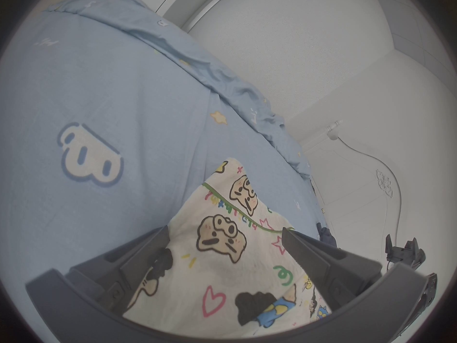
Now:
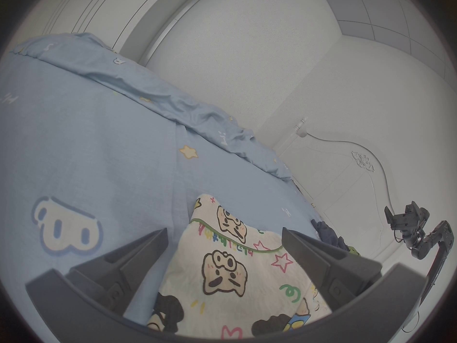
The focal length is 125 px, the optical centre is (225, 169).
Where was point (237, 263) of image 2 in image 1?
[238, 232]
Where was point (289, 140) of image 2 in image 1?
[318, 139]
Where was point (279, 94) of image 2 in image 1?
[320, 89]
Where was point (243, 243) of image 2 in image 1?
[250, 215]
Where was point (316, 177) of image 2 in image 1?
[334, 184]
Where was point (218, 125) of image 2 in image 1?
[251, 102]
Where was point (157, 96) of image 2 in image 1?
[197, 62]
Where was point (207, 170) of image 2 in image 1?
[232, 140]
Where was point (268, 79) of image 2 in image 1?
[311, 71]
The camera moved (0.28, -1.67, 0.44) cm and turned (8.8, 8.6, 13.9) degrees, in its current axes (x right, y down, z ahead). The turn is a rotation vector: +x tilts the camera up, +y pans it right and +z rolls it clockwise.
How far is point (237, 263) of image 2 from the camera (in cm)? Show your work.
Match in image 1: (238, 232)
Lens distortion: too large to triangulate
Depth ≈ 10.2 cm
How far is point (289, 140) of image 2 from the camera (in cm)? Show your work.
Match in image 1: (318, 139)
Lens distortion: too large to triangulate
Depth ≈ 120.7 cm
